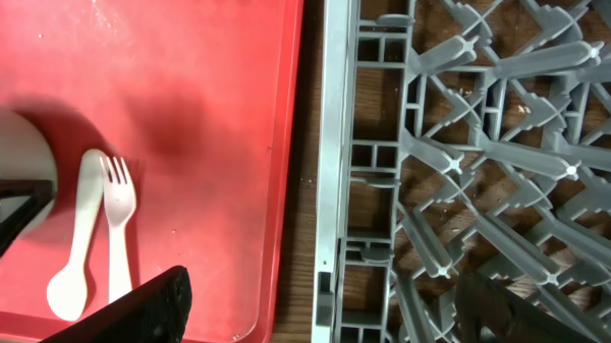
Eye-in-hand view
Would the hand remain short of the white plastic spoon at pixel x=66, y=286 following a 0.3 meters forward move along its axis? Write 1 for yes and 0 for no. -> 0
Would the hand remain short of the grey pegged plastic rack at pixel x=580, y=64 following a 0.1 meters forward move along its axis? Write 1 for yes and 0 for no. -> 0
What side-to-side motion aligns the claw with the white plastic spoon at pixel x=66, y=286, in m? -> Left by 0.218 meters
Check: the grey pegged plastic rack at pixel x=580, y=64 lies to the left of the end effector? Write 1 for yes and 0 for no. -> 0
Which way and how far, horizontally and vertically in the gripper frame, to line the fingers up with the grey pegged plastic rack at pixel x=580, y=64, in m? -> Right by 0.114 meters and up by 0.050 meters
